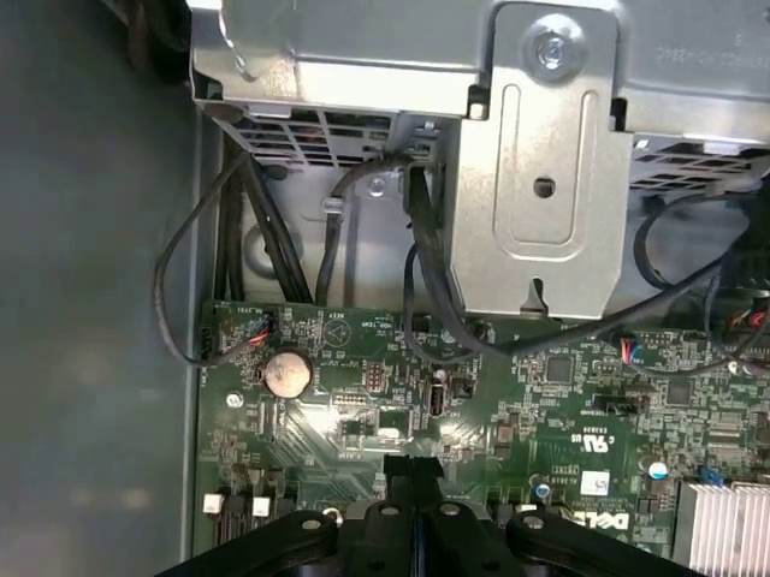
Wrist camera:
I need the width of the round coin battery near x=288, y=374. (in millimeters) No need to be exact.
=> 23
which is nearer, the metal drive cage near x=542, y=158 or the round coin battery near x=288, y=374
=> metal drive cage
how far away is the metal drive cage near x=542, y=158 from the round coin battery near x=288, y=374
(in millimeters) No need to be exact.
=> 137
